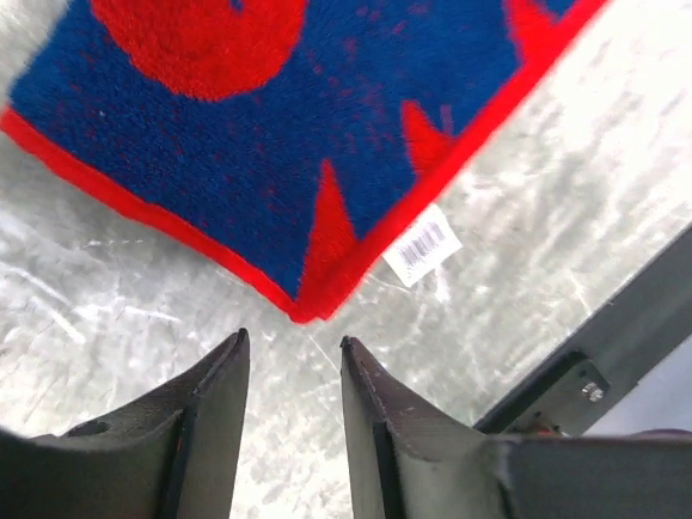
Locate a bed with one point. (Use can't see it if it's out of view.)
can't see it
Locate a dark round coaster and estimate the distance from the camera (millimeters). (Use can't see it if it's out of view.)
can't see it
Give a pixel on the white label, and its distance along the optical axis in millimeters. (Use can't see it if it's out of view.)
[421, 245], 204 millimetres
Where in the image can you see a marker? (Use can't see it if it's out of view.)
can't see it
